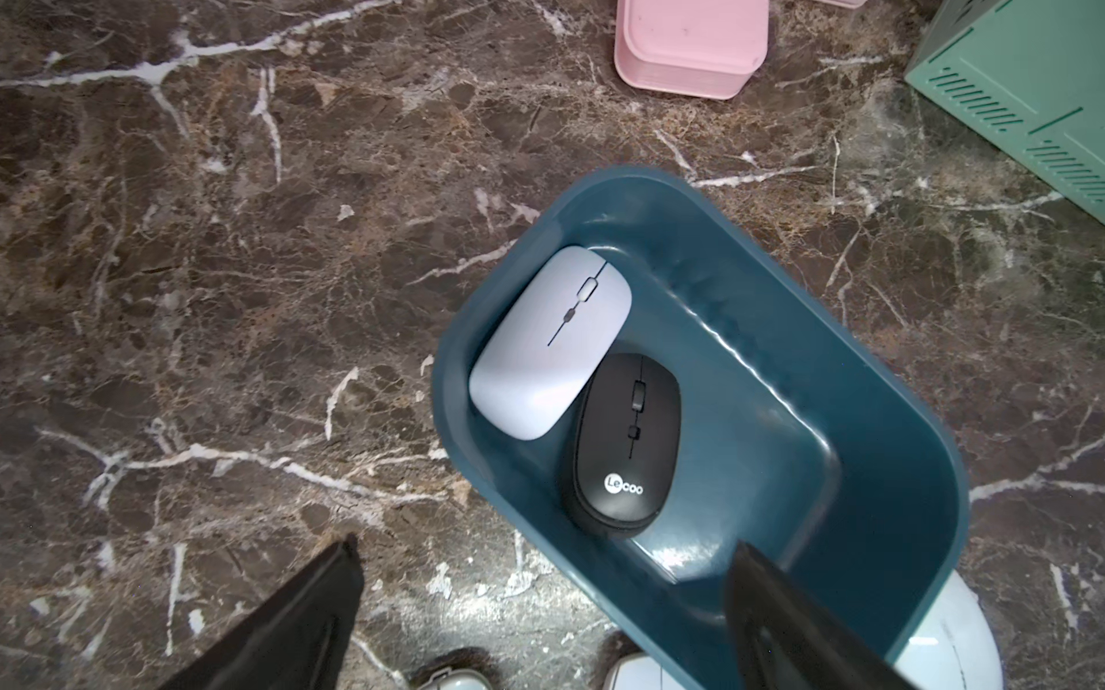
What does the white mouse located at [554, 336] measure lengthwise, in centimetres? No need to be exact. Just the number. 11
